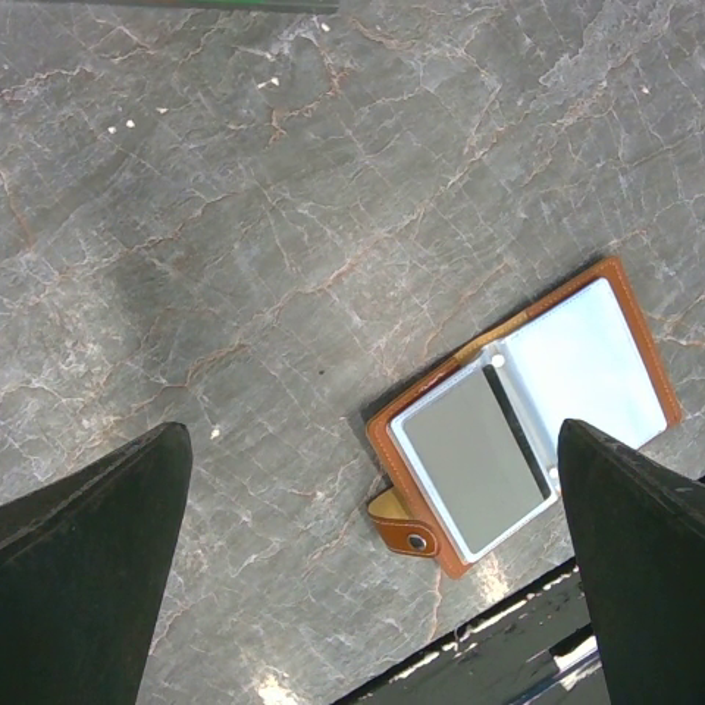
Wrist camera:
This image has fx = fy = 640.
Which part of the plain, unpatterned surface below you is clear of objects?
It isn't plain; it has a veined, stone-like pattern.
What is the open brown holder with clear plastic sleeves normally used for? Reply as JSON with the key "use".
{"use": "holding and carrying cards"}
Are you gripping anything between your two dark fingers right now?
No, there is nothing held between your fingers.
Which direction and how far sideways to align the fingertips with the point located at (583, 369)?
107 mm right.
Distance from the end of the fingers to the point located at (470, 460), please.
172 mm.
